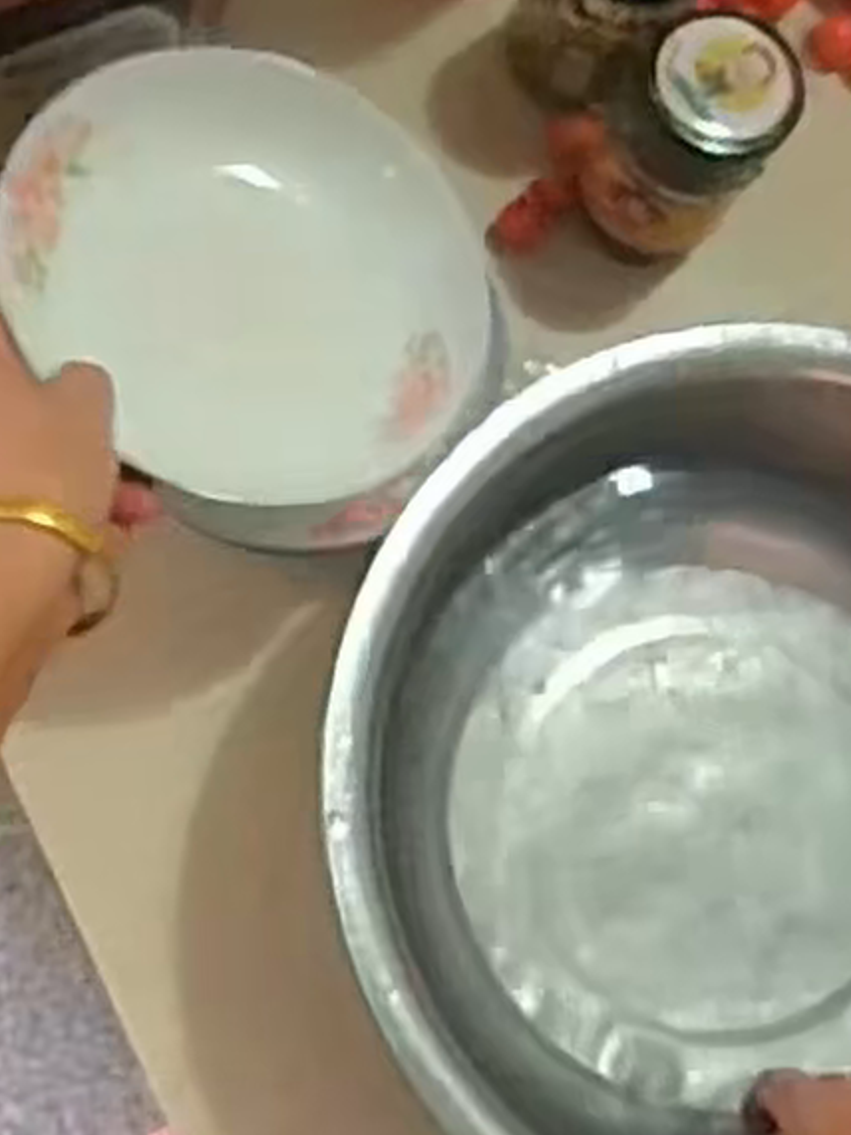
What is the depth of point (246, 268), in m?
0.53
